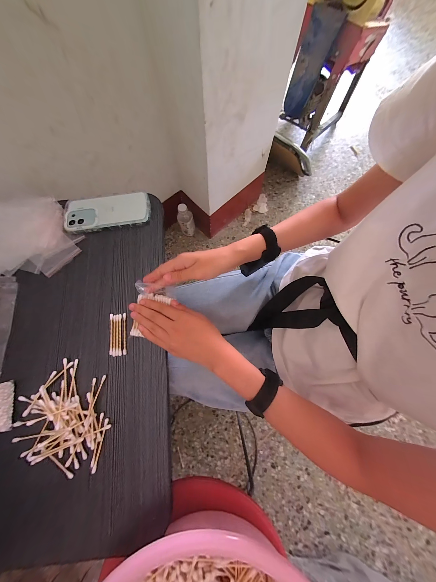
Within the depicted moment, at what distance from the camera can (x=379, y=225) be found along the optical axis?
0.658ft

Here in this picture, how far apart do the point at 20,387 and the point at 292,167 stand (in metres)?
1.350

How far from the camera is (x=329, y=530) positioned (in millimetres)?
630

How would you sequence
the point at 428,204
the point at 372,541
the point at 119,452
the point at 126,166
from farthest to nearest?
the point at 372,541 > the point at 126,166 > the point at 119,452 > the point at 428,204

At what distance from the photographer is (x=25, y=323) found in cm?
32.5

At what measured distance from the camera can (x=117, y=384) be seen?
30.3 centimetres

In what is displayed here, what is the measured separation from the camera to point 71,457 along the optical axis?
0.271 metres

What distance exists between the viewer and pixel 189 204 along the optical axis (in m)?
0.843

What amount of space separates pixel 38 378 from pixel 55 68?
56.4 cm

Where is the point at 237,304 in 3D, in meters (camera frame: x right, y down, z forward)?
(0.040, 0.028, 0.373)

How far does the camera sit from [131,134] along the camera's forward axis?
19.54 inches

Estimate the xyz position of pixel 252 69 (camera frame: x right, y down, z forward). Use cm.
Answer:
(8.1, -52.0, 43.3)

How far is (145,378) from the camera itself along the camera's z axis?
308 mm

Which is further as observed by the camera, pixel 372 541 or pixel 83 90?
pixel 372 541

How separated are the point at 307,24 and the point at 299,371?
1.181m

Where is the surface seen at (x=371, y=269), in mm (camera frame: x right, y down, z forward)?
(199, -27, 239)

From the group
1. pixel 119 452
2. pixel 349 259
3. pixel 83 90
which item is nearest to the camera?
pixel 349 259

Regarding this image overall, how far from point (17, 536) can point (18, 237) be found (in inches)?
19.34

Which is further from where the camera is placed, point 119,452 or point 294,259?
point 294,259

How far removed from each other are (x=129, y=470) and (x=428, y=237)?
46.9 cm

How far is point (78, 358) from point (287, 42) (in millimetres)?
871

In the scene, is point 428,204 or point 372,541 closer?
point 428,204

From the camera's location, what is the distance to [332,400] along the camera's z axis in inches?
12.21
